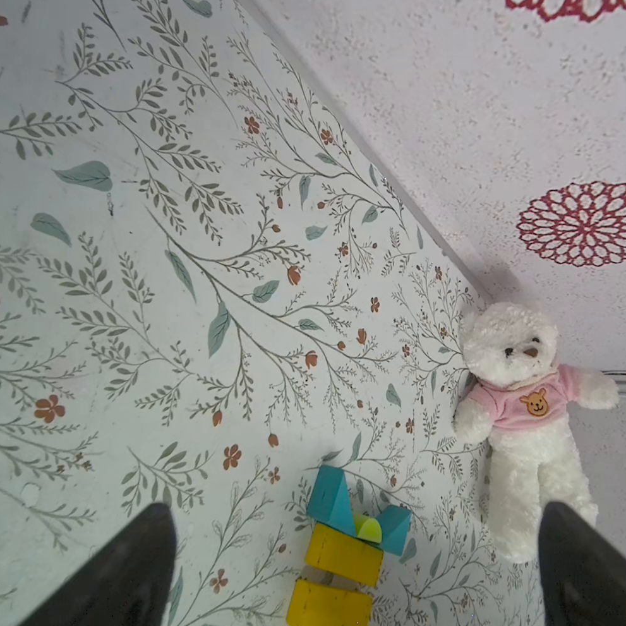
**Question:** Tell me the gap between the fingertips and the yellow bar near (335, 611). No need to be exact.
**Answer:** 35 centimeters.

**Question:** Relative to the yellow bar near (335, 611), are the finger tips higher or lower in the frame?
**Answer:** Higher.

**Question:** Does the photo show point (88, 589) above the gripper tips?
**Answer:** No.

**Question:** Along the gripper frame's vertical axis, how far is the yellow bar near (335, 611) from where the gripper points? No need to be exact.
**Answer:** Down 32 centimeters.

